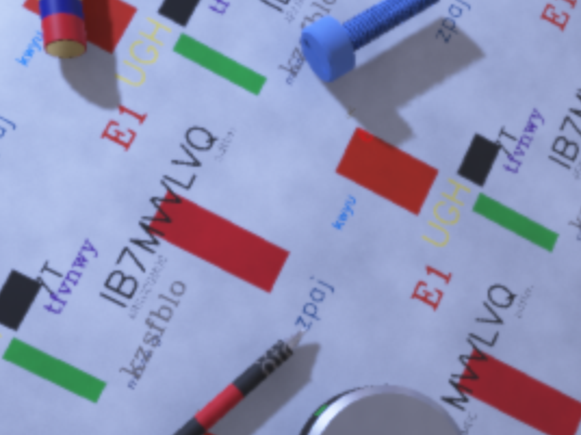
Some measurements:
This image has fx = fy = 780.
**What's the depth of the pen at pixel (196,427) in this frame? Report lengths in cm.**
Roughly 37.0 centimetres.

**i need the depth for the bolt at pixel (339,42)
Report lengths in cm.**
Roughly 41.1 centimetres.

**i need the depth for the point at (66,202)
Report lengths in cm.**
Roughly 39.9 centimetres.

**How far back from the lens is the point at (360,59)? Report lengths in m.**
Roughly 0.444 metres.

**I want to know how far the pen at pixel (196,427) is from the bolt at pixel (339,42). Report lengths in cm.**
Roughly 20.6 centimetres.

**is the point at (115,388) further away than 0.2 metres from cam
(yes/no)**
Yes.

